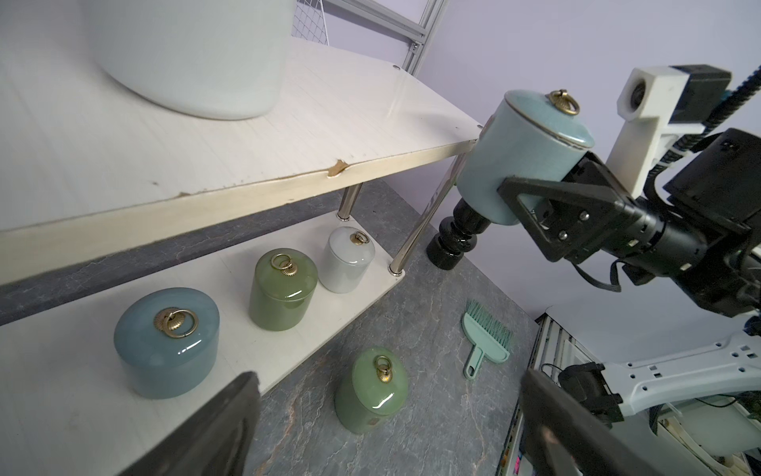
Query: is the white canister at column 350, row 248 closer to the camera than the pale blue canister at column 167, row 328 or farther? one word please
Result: farther
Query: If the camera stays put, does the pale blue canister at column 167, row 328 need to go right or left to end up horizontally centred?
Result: right
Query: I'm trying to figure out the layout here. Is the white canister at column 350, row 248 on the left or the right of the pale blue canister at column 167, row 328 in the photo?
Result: right
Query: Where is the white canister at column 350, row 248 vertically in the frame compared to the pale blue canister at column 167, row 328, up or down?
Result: up
